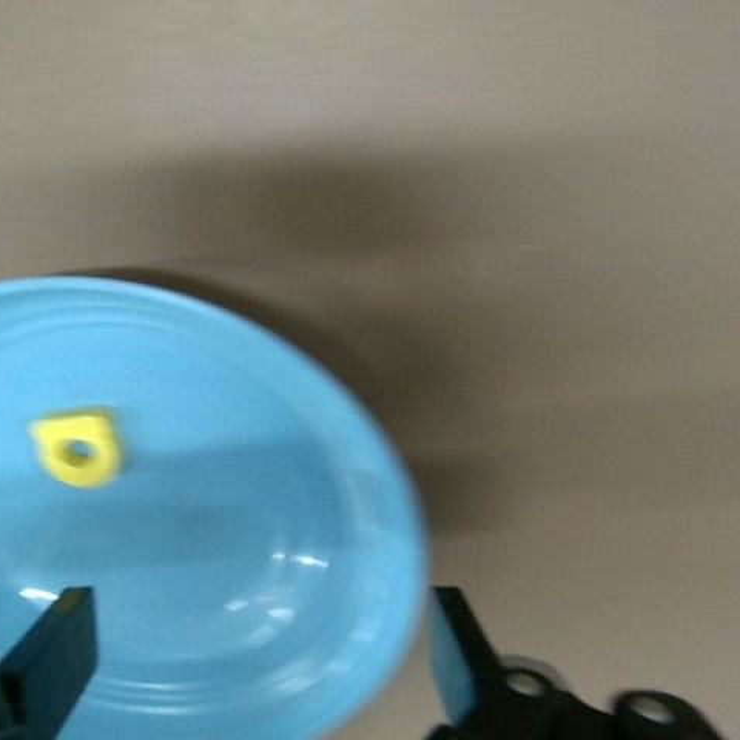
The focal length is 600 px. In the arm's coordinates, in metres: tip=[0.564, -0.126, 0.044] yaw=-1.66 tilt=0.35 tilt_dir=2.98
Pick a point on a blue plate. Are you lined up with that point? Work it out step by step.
Blue plate: at (252, 551)
Where the gripper would land: (274, 504)
Offset right in the image ≈ -0.008 m
Offset up in the image ≈ -0.020 m
Image right, in the arm's axes = (cos(yaw), sin(yaw)) = (cos(-1.66), sin(-1.66)) = (-0.089, -0.996)
Image up, in the arm's axes = (-sin(yaw), cos(yaw)) = (0.996, -0.089)
Move = offset right × image right + offset up × image up = -0.008 × (-0.089, -0.996) + (-0.020) × (0.996, -0.089) = (-0.019, 0.010) m
New position = tip + move = (0.564, -0.126) + (-0.019, 0.010) = (0.545, -0.116) m
Distance to move = √((-0.019)² + 0.010²) = 0.021 m
Lined up (within 0.02 m)? 0.021 ≥ 0.02, so no
